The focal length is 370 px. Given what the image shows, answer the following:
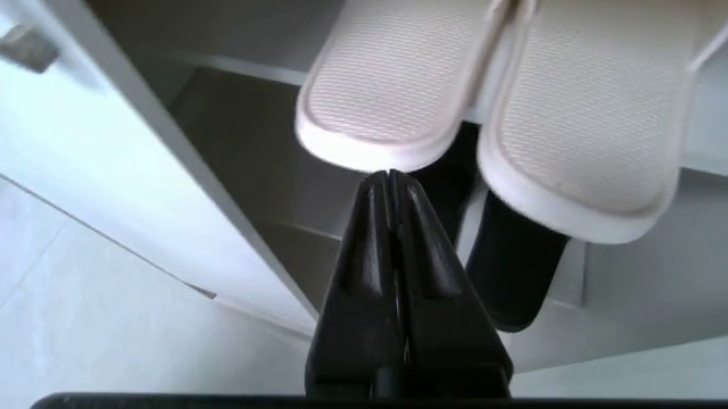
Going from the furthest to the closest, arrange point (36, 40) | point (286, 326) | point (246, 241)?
point (286, 326), point (246, 241), point (36, 40)

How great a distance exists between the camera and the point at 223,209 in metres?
0.335

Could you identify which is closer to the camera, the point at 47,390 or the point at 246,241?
the point at 246,241

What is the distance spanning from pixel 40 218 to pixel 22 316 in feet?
0.804

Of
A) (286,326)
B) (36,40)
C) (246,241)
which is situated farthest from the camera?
(286,326)

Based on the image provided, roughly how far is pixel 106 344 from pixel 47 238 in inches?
13.69

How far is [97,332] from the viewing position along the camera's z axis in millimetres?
775

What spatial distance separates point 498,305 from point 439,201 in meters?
0.120

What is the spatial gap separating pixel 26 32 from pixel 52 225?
0.954 metres

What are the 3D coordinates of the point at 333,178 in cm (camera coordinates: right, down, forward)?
(-3.8, -3.2, 52.0)

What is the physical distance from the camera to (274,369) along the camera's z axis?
71.5cm

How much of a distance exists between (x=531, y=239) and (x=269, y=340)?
22.37 inches

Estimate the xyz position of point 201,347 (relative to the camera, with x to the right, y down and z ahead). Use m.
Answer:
(-0.321, 0.296, 0.747)

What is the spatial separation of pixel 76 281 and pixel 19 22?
0.849 metres

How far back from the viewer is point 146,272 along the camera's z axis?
82.1 centimetres

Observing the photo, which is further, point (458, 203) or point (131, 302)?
point (131, 302)

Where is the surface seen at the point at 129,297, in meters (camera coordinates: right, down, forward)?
(-0.502, 0.208, 0.801)

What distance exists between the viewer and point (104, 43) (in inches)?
7.90

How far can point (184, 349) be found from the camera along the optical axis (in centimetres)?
74.9

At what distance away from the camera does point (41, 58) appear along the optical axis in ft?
0.627

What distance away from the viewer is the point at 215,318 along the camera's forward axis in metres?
0.770

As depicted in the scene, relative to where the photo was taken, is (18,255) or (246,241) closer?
(246,241)

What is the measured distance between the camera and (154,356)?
0.753m
